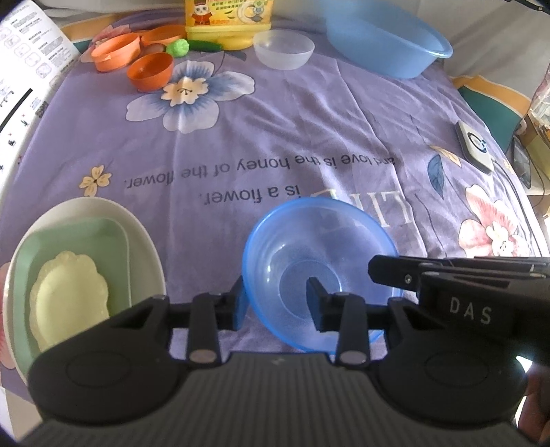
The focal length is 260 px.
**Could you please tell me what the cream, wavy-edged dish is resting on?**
The green plate

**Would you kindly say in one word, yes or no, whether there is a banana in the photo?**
No

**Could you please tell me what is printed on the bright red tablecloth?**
The tablecloth is actually purple-grey rather than bright red, and it has flowers and writing printed on it.

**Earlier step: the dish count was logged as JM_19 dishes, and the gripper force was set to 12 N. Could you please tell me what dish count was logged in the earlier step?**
The dish count logged was JM_19 dishes.

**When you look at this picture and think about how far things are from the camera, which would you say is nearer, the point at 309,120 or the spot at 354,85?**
the point at 309,120

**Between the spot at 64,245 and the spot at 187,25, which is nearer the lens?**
the spot at 64,245

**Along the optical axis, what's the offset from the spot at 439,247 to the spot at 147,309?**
-0.136 m

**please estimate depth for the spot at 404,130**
0.301 m

